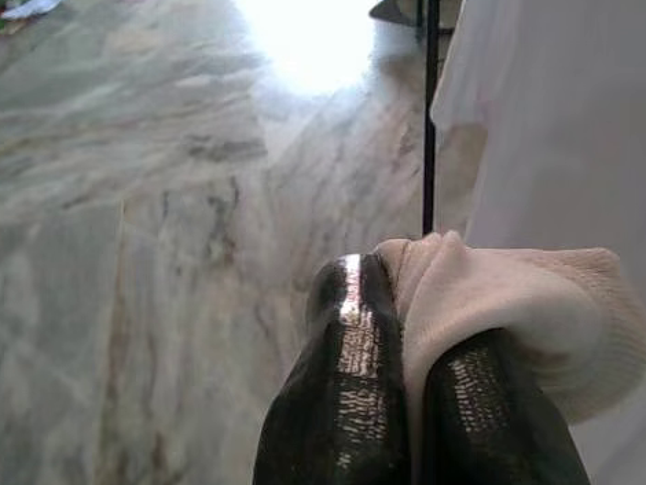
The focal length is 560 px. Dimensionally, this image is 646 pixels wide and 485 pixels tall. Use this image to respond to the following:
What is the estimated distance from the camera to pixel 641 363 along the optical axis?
0.259ft

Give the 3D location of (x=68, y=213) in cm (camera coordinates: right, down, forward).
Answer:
(-49.3, -5.5, 111.3)

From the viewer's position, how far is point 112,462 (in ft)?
2.577

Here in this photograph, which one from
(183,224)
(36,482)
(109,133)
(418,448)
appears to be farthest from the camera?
(109,133)

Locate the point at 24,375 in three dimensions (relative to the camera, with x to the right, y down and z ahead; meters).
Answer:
(-0.463, 0.208, 0.890)

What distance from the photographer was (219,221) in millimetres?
1053

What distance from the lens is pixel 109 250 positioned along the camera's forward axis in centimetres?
103.6

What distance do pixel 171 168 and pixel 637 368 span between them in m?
1.158

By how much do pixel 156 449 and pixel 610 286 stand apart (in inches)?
31.99

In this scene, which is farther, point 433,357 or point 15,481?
point 15,481

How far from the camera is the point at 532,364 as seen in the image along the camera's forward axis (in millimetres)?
75

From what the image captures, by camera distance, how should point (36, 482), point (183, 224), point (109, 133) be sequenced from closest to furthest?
point (36, 482)
point (183, 224)
point (109, 133)

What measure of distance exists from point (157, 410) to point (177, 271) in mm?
253

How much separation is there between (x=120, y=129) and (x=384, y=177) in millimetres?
613

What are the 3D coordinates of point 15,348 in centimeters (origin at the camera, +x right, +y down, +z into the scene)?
(-49.3, 17.1, 92.4)

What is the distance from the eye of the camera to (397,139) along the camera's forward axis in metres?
1.153

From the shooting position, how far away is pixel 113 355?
89.5 cm

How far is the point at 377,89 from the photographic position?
50.11 inches

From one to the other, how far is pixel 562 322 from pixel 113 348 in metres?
0.919

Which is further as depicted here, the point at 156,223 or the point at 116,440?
the point at 156,223

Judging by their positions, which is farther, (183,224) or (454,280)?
(183,224)

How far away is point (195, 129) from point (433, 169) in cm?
62.8

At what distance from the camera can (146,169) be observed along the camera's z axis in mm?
1172
